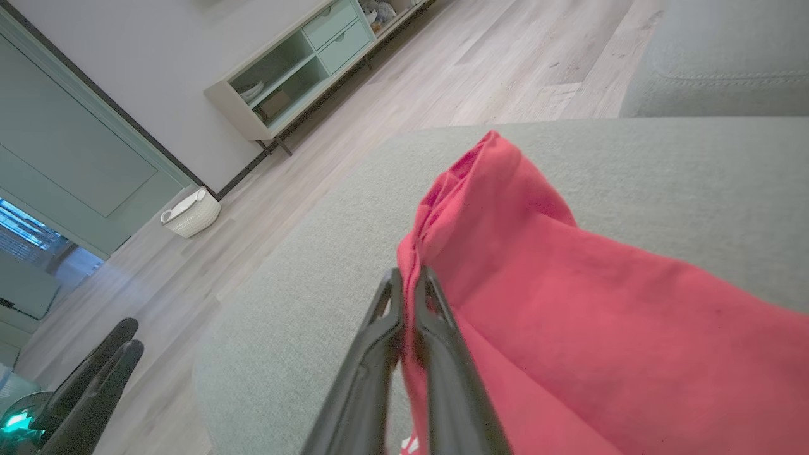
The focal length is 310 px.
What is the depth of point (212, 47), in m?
1.752
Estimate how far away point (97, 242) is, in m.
2.125
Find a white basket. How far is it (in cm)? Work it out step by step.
Position in the image: (190, 214)
Edge pixels: (170, 229), (215, 199)
Apparent size = √((215 - 170)² + (229 - 199)²) = 54 px
Real size ≈ 30.8 cm
Depth = focal length · real size / apparent size = 310 · 30.8 / 54 = 176.8 cm
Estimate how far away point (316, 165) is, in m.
1.608
